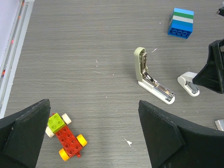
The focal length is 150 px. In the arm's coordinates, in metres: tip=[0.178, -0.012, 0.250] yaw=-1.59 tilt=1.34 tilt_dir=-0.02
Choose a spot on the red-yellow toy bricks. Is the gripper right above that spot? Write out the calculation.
Red-yellow toy bricks: at (67, 138)
Where the gripper would land: (96, 137)
Error right in the picture: about -0.065 m
Error up in the picture: about -0.006 m
Picture right, in the arm's axes = (cos(yaw), sin(yaw)) = (cos(-1.59), sin(-1.59)) = (-0.019, -1.000)
Picture up, in the arm's axes = (-sin(yaw), cos(yaw)) = (1.000, -0.019)
Move = error right * picture right + error up * picture up = -0.065 * (-0.019, -1.000) + (-0.006) * (1.000, -0.019) = (-0.005, 0.065) m
New position = tip + move = (0.178, -0.012) + (-0.005, 0.065) = (0.173, 0.053) m
Distance to move = sqrt((-0.005)^2 + 0.065^2) = 0.065 m
Lined up (within 0.02 m)? 0.065 >= 0.02, so no
